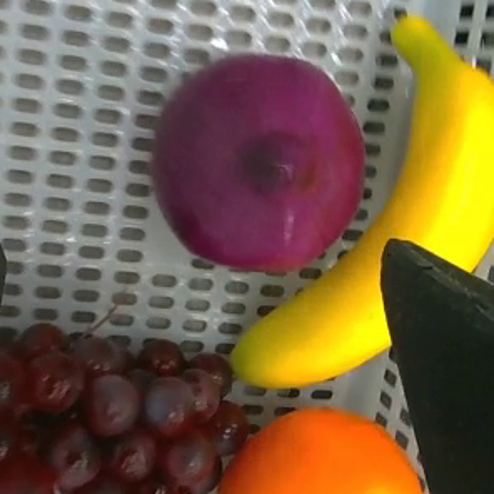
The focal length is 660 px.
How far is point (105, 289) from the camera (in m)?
0.273
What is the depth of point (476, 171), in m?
0.212
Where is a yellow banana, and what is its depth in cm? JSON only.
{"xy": [446, 206], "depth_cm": 21.2}
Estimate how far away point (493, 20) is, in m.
0.242
